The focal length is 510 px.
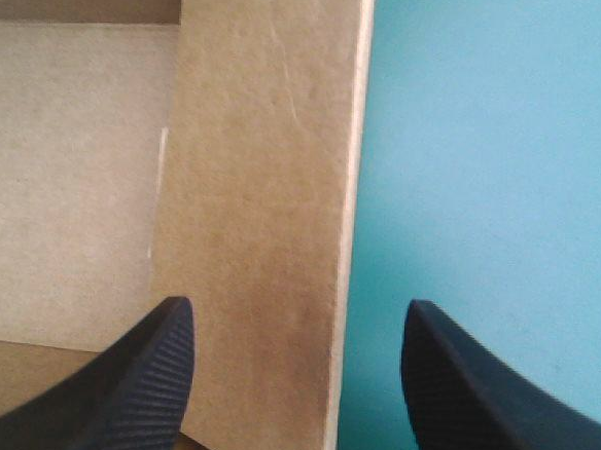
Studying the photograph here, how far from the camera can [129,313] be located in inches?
10.11

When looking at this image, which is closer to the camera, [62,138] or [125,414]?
[125,414]

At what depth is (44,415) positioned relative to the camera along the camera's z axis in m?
0.072

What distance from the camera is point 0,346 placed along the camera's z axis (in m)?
0.261

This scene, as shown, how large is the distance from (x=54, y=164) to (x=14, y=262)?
5.5 cm

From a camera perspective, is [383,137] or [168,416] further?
[383,137]

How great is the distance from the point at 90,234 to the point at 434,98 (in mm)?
185

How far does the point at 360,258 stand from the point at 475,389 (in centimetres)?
16.4

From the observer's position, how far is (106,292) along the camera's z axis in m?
0.259

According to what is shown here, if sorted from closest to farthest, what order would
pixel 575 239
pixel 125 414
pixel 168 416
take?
pixel 125 414
pixel 168 416
pixel 575 239

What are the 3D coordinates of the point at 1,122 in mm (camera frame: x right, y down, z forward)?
(-158, -54, 266)

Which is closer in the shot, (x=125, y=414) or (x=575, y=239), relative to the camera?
(x=125, y=414)

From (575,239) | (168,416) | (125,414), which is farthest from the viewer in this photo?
(575,239)

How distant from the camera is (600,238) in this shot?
234 mm

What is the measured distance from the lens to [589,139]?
0.768 feet

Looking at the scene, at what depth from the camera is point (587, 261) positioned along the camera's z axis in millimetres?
235

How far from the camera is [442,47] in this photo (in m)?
0.243

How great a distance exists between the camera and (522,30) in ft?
0.780

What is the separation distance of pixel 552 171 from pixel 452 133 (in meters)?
0.048

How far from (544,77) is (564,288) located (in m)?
0.097

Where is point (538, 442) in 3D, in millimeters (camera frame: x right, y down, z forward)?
(31, 28, 69)

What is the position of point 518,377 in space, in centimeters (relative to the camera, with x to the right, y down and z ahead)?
(3.6, 2.6, 8.8)

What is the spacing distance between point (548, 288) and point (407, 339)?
0.481 feet
